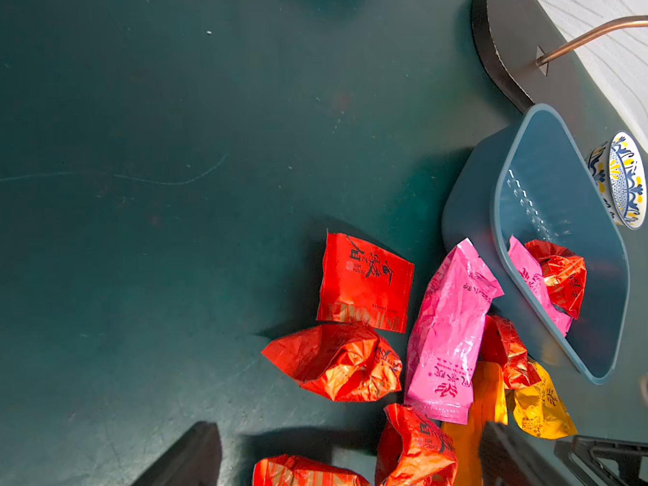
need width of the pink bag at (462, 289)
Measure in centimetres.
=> 4.6 cm.
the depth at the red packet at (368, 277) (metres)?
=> 0.227 m.
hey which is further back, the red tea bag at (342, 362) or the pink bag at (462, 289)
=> The pink bag.
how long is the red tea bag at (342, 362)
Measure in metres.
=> 0.075 m.
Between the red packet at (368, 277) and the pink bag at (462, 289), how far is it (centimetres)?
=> 7.0 cm.
